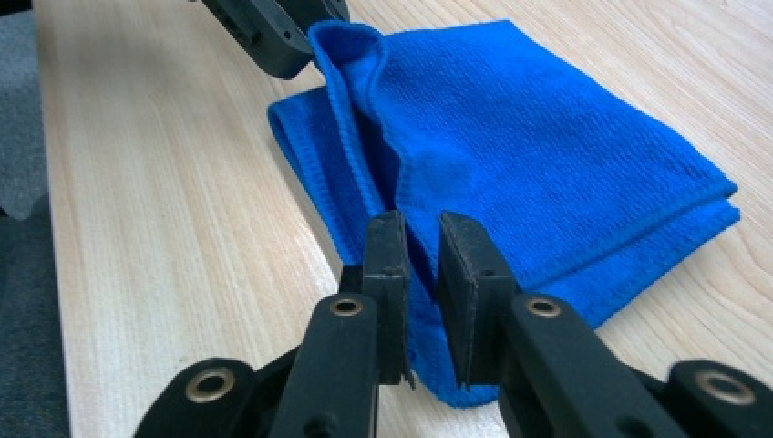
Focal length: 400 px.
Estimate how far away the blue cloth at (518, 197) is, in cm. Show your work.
Physical size ≈ 14.4 cm
Opposite edges: (403, 33), (604, 320)
Apparent size = sqrt((604 - 403)^2 + (320 - 33)^2) = 350 px
Distance from the camera = focal length * physical size / apparent size = 400 * 14.4 / 350 = 16.5 cm
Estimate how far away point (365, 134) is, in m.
0.146
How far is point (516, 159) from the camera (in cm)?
16.9
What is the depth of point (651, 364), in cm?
13.9
